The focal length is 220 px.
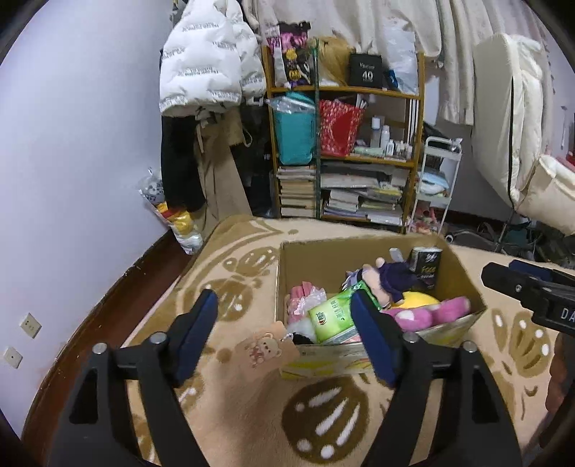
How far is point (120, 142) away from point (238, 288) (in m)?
0.919

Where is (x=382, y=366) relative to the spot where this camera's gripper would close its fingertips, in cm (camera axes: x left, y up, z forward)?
(-3.7, -1.5, -6.4)

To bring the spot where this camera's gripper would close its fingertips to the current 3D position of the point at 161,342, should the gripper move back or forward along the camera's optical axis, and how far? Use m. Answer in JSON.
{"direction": "back", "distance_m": 0.063}

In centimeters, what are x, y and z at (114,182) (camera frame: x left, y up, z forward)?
(77.2, 23.5, 76.8)

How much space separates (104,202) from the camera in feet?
2.428

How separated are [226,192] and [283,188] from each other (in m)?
0.281

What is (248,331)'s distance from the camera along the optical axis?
0.300 m

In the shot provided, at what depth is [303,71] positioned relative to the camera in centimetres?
77.9

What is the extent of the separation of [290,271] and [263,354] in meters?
0.155

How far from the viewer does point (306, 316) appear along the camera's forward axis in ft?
0.805

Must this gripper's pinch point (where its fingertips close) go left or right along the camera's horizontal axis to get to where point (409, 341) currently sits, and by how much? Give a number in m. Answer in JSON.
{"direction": "right", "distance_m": 0.049}

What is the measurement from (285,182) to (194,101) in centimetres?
59.3

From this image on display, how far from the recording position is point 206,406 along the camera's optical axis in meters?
0.200

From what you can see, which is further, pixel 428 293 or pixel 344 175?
pixel 344 175

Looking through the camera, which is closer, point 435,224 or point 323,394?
point 323,394

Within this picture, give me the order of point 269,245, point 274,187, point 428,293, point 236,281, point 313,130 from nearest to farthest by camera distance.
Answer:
1. point 428,293
2. point 236,281
3. point 269,245
4. point 313,130
5. point 274,187

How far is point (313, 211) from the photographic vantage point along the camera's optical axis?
1090mm

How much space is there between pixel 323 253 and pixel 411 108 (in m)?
1.079

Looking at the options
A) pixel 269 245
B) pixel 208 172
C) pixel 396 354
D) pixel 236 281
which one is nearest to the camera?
pixel 396 354

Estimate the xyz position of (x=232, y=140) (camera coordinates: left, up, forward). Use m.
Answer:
(0.240, 0.436, 0.944)

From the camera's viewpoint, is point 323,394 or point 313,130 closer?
point 323,394

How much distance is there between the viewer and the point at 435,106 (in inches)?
33.67

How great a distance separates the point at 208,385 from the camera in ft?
0.751

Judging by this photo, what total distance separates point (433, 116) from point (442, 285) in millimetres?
1136

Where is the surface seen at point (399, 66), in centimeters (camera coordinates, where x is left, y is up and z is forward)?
(-49.1, 71.7, 64.3)

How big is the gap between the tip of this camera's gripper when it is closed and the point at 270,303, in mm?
222

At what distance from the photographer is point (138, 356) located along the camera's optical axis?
0.062m
